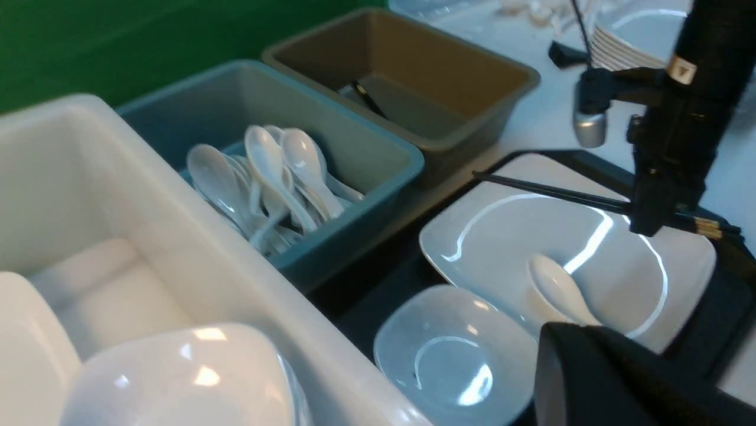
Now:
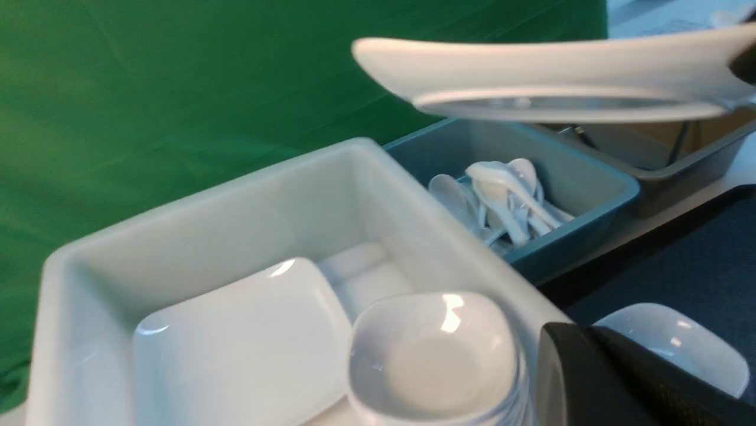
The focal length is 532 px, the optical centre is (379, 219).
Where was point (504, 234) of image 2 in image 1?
[284, 218]
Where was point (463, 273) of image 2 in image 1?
[229, 288]
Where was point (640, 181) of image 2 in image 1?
[424, 152]
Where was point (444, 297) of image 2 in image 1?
[199, 334]
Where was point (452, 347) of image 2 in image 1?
[214, 403]
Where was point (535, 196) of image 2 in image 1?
[317, 172]
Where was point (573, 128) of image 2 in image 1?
[354, 86]
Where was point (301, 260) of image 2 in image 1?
[8, 275]
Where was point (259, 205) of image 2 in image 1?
out of view
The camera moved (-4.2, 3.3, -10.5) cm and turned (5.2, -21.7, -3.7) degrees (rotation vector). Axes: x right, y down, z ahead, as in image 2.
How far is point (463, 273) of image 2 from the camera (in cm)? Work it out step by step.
In image 1: (229, 288)
Lens distortion: small
Corrected for the turn = (229, 288) rotated by (-5.2, 21.7, 3.7) degrees = (428, 332)
Parallax in y = 332 − 273 = 59 px
Pixels from centre = 332 − 219 = 113 px
Depth = (focal length × move down − pixels from centre × move ahead) ÷ parallax = (532 × 3.3 − 113 × (-10.5)) ÷ 59 = (1755.6 − (-1186.5)) ÷ 59 = 2942.1 ÷ 59 = 49.9 cm
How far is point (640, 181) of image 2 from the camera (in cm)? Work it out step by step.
In image 1: (424, 152)
Lens distortion: small
Corrected for the turn = (424, 152) rotated by (-5.2, 21.7, 3.7) degrees = (647, 207)
Parallax in y = 207 − 181 = 26 px
Pixels from centre = 207 − 219 = -12 px
Depth = (focal length × move down − pixels from centre × move ahead) ÷ parallax = (532 × 3.3 − (-12) × (-10.5)) ÷ 26 = (1755.6 − 126) ÷ 26 = 1629.6 ÷ 26 = 62.7 cm
